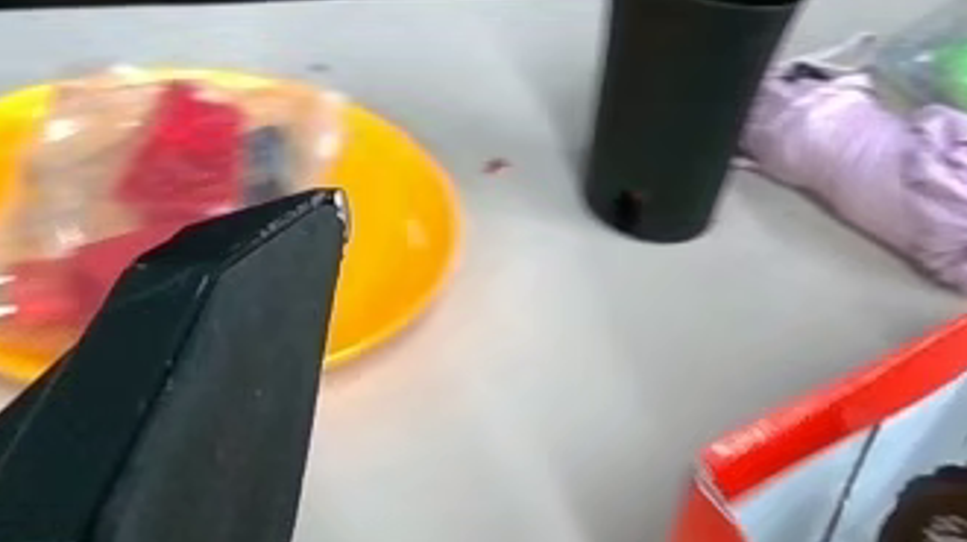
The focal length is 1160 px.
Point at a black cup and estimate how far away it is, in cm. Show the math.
Pixel: (651, 180)
Opposite edges: (605, 52), (745, 111)
Size in pixels = sqrt((745 - 605)^2 + (111 - 52)^2) = 152 px
Actual size: about 5.8 cm
Depth = focal length * actual size / size in pixels = 1160 * 5.8 / 152 = 44.3 cm
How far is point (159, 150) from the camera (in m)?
0.387
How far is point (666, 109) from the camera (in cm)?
43.8
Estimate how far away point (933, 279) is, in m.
0.488
